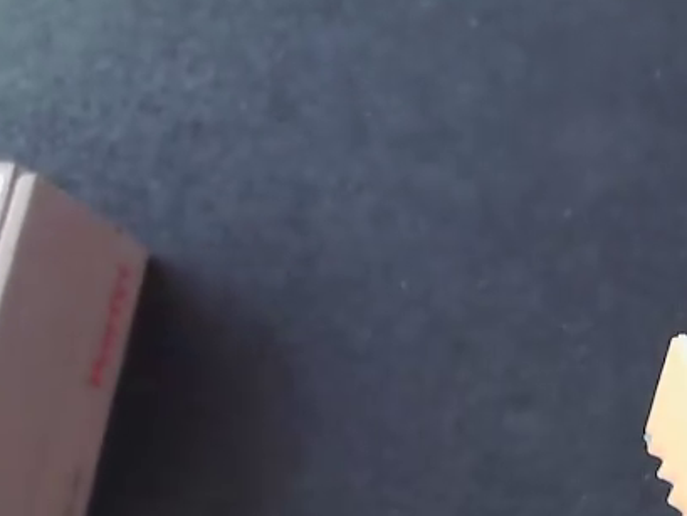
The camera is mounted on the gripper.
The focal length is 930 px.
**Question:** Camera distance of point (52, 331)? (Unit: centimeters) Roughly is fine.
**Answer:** 28 cm or so.

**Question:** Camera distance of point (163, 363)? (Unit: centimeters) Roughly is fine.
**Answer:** The camera is 32 cm from point (163, 363).

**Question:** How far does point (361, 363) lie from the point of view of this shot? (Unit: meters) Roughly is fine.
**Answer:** Roughly 0.31 m from the viewpoint.

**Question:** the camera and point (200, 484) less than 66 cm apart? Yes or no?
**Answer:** yes

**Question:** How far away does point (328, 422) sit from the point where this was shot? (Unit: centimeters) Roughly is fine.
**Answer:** Close to 31 cm.

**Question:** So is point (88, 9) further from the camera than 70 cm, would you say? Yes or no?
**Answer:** no

